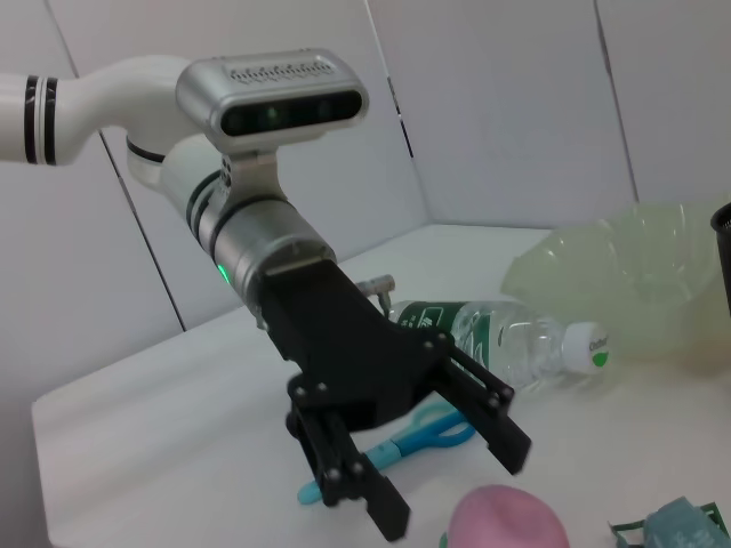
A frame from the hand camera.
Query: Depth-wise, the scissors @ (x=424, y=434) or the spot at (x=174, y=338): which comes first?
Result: scissors @ (x=424, y=434)
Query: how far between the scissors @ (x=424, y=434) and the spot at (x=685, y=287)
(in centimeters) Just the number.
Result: 24.3
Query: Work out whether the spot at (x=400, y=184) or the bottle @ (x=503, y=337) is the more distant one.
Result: spot at (x=400, y=184)
